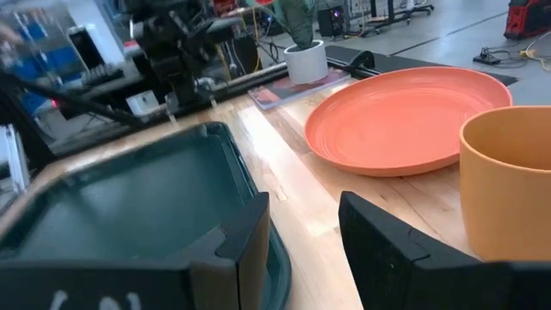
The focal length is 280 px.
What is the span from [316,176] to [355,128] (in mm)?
125

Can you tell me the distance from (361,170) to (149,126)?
1.988 feet

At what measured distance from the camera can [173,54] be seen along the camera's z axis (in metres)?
0.626

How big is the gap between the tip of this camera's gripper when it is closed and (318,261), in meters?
0.160

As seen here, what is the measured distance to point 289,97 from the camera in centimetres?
61.6

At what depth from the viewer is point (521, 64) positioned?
87.31 inches

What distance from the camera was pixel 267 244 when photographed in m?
0.096

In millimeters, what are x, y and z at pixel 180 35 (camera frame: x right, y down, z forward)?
(-192, -234, 535)

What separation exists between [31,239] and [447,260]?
0.535 meters

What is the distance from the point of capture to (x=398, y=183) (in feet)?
1.002

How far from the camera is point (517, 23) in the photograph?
2630 millimetres

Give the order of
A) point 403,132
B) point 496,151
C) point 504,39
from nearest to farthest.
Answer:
point 496,151 → point 403,132 → point 504,39

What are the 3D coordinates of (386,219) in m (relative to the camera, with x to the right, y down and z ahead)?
(0.031, 0.018, 0.080)

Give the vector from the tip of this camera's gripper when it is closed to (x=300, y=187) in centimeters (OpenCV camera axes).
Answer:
(1.4, 1.9, 23.4)

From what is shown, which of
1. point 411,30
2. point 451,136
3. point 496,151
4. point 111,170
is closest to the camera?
point 496,151

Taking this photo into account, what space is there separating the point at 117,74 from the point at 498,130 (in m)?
1.276

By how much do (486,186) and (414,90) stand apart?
1.024ft

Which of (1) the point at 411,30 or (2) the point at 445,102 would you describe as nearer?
(2) the point at 445,102

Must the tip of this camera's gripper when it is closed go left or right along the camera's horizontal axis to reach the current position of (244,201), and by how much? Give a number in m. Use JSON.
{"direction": "left", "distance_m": 0.052}

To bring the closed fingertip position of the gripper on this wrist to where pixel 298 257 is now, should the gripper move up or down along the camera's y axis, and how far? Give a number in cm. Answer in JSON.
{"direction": "down", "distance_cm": 7.4}

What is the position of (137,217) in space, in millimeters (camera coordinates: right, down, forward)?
(-195, 83, 380)

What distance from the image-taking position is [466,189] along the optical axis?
19.4 cm

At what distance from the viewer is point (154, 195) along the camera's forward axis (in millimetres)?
416

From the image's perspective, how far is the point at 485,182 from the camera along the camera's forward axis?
17.4 centimetres

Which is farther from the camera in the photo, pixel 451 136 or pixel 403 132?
pixel 403 132

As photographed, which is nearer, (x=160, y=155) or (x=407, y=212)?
(x=407, y=212)

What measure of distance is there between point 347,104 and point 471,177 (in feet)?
1.030
